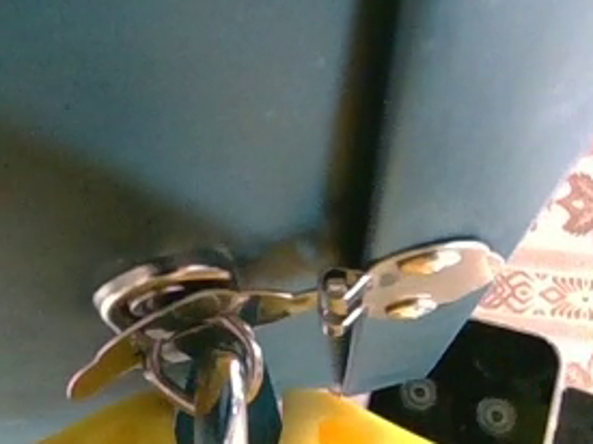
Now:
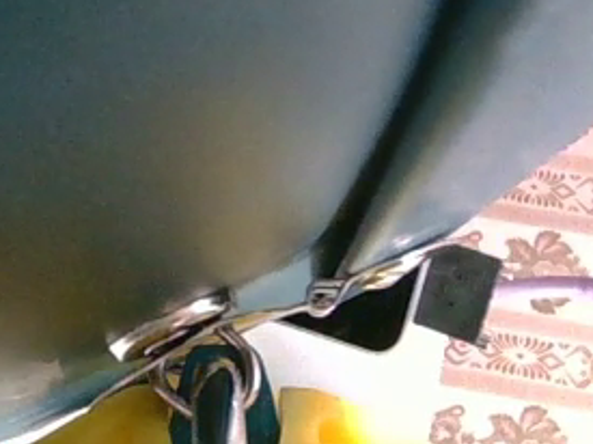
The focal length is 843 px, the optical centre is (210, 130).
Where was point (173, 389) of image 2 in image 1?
on the gripper
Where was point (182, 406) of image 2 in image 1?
on the gripper
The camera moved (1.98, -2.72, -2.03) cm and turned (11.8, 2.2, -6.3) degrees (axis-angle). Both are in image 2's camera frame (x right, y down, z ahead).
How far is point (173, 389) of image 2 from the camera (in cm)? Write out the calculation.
Match in image 1: it moves with the camera, so can't triangulate
Depth by eye ≈ 8.2 cm
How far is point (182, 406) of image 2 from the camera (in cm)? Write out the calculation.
Match in image 1: it moves with the camera, so can't triangulate
Depth by eye ≈ 8.0 cm
